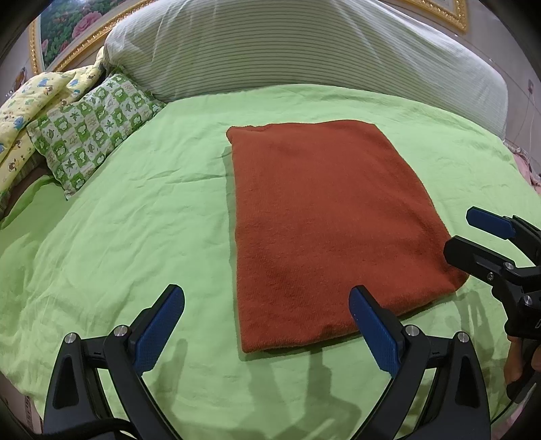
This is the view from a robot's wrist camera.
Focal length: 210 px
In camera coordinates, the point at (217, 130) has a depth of 37.5 cm.
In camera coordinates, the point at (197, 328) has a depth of 15.7 cm.
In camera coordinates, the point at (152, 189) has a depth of 28.5 cm.
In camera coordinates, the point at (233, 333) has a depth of 15.4 cm.
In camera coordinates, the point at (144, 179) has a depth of 30.5 cm.
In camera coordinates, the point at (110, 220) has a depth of 25.1 cm.
